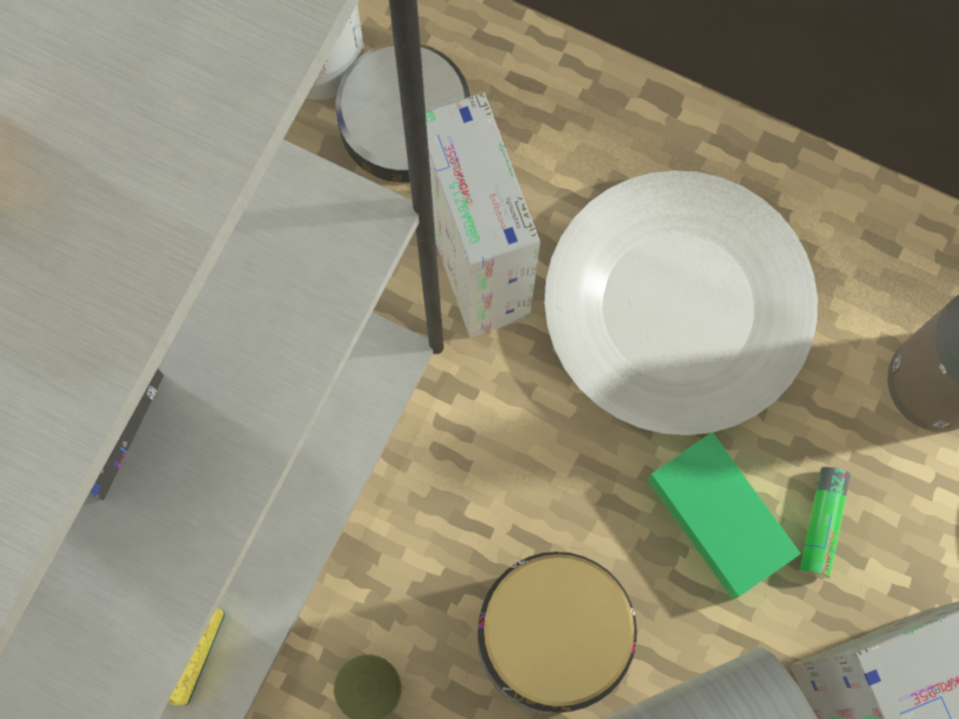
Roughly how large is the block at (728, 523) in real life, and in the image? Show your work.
Actual size ≈ 8.7 cm
Opposite edges: (680, 455), (766, 576)
Apparent size = sqrt((766 - 680)^2 + (576 - 455)^2) = 148 px
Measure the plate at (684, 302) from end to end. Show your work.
Actual size ≈ 16.8 cm
Opposite edges: (545, 302), (817, 302)
Apparent size = 817 - 545 = 272 px
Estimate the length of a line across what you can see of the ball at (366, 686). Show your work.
Actual size ≈ 3.9 cm
Opposite edges: (333, 686), (401, 686)
Apparent size = 401 - 333 = 68 px
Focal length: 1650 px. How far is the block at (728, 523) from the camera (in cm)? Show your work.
Depth = focal length * actual size / apparent size = 1650 * 8.7 / 148 = 97.0 cm
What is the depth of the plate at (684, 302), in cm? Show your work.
Depth = focal length * actual size / apparent size = 1650 * 16.8 / 272 = 101.9 cm
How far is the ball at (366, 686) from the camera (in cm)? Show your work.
Depth = focal length * actual size / apparent size = 1650 * 3.9 / 68 = 94.6 cm
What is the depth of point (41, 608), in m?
0.711
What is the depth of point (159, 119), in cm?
46.6
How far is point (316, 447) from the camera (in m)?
1.007
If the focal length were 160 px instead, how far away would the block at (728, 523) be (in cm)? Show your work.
Depth = focal length * actual size / apparent size = 160 * 8.7 / 148 = 9.4 cm
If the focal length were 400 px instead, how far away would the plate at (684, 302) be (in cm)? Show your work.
Depth = focal length * actual size / apparent size = 400 * 16.8 / 272 = 24.7 cm
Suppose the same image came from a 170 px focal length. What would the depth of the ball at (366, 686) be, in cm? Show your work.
Depth = focal length * actual size / apparent size = 170 * 3.9 / 68 = 9.8 cm
